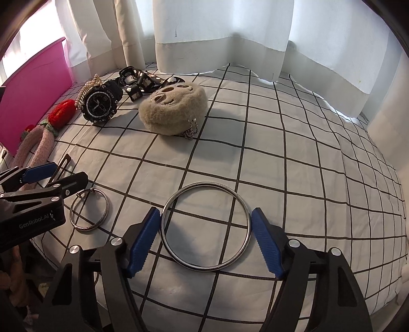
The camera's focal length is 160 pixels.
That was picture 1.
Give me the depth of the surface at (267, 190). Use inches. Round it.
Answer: The surface at (267, 190) appears at a camera distance of 5 inches.
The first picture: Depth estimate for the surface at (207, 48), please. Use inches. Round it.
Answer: The distance from the camera to the surface at (207, 48) is 8 inches.
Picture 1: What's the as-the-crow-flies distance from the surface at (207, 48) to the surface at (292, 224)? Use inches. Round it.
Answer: Measured in 3D, the distance from the surface at (207, 48) to the surface at (292, 224) is 11 inches.
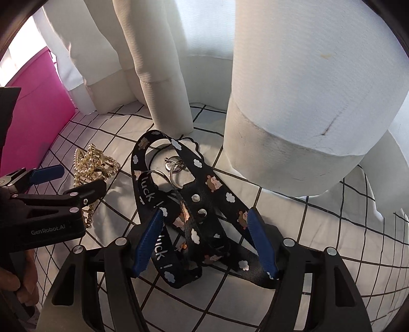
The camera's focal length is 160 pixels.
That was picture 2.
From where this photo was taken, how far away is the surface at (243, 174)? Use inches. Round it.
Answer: The estimated depth of the surface at (243, 174) from the camera is 5 inches.
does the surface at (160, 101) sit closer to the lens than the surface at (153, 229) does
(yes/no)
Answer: No
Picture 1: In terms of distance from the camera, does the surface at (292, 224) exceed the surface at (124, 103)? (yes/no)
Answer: No
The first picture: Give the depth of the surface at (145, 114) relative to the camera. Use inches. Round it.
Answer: The estimated depth of the surface at (145, 114) from the camera is 5 inches.
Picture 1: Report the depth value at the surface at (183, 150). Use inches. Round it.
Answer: Seen from the camera, the surface at (183, 150) lies at a depth of 6 inches.
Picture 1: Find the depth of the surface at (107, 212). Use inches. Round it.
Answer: From the lens, the surface at (107, 212) is about 5 inches away.
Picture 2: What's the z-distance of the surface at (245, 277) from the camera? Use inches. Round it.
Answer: The range from the camera to the surface at (245, 277) is 4 inches.
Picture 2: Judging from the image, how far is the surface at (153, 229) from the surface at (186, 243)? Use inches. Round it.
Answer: In the real scene, the surface at (153, 229) and the surface at (186, 243) are separated by 1 inch, point to point.
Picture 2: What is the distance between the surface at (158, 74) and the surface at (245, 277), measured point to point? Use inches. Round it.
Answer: The Euclidean distance from the surface at (158, 74) to the surface at (245, 277) measures 7 inches.
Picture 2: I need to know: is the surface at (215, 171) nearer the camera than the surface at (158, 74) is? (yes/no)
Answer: No
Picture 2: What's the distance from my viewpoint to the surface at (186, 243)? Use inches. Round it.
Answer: The depth of the surface at (186, 243) is 4 inches.
